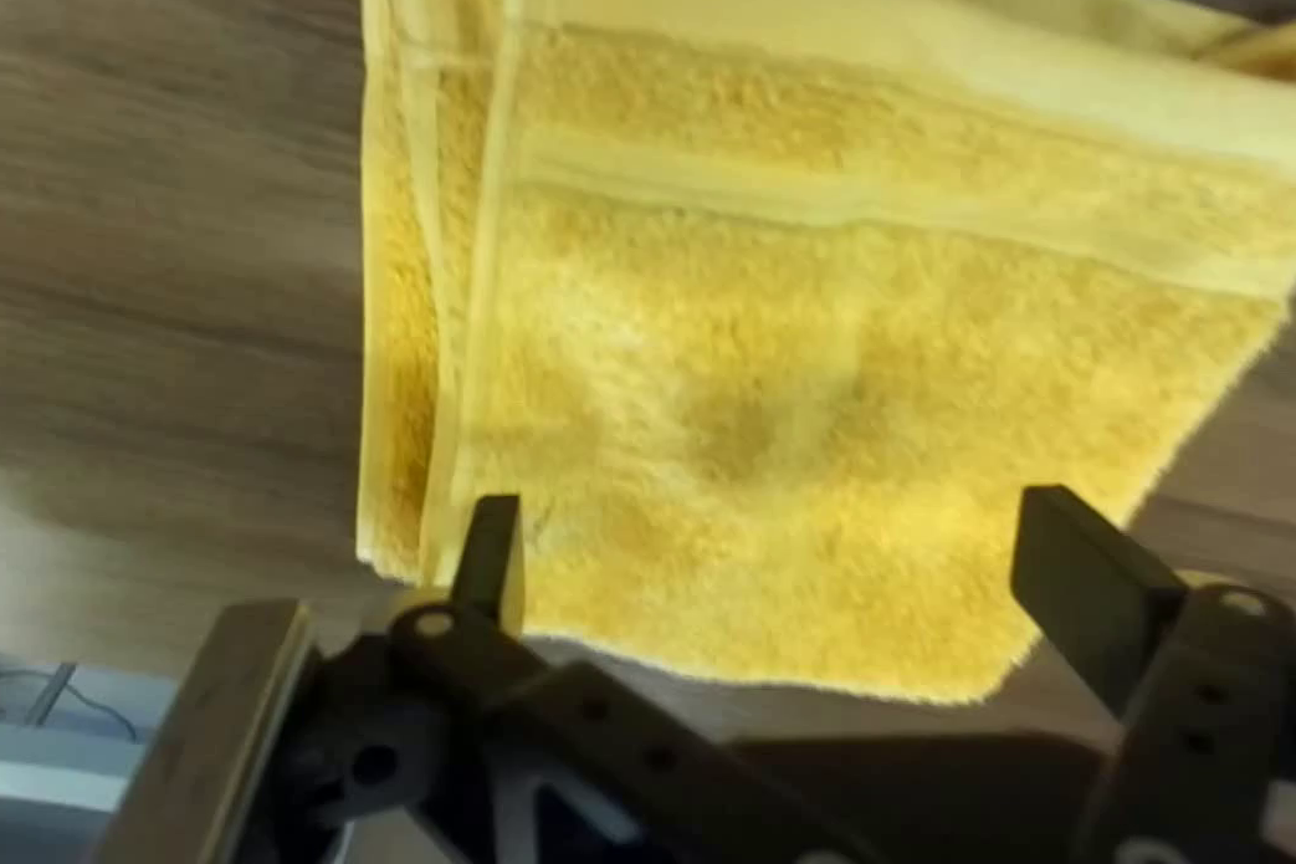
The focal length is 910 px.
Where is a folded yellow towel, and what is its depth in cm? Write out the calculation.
Pixel: (843, 341)
Opposite edges: (364, 332), (1275, 338)
Span in pixels = sqrt((1275 - 364)^2 + (338 - 332)^2) = 911 px
Actual span ≈ 18.1 cm
Depth = focal length * actual span / span in pixels = 910 * 18.1 / 911 = 18.1 cm
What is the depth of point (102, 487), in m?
0.243
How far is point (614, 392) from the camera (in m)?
0.183
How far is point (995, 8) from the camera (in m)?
0.147
